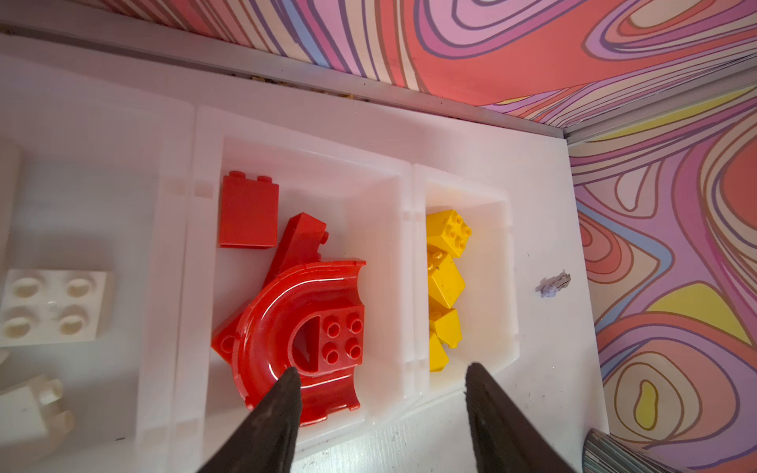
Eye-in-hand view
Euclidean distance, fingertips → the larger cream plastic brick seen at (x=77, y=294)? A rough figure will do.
Roughly 15 cm.
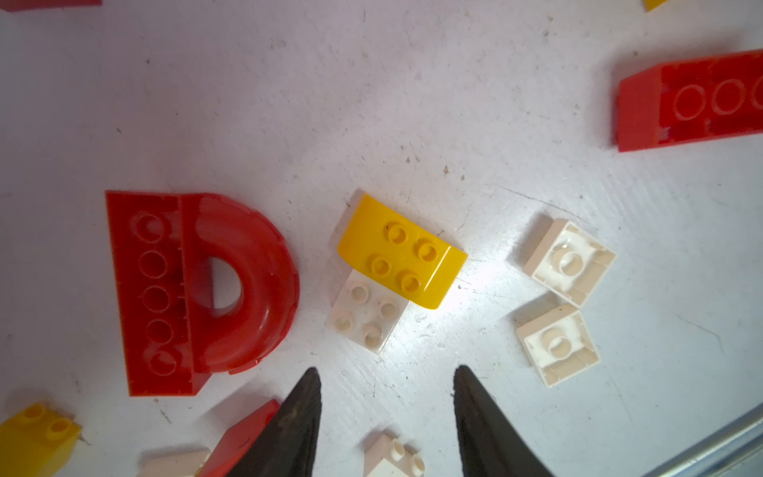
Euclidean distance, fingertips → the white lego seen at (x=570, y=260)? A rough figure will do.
Roughly 11 cm.
